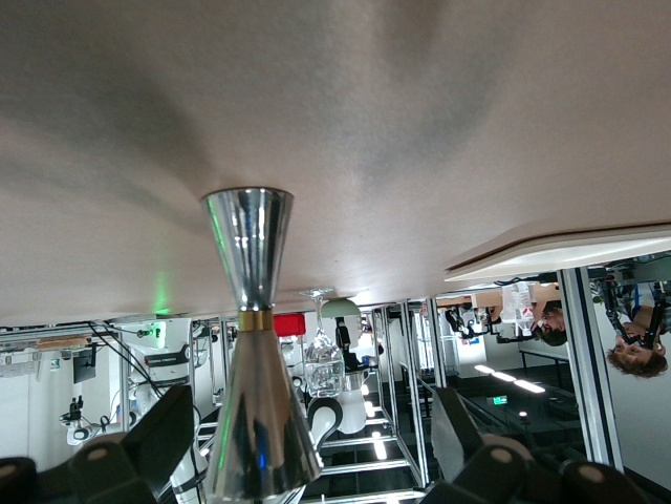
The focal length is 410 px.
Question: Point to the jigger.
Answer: (257, 399)

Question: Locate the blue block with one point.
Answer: Can't see any blue block

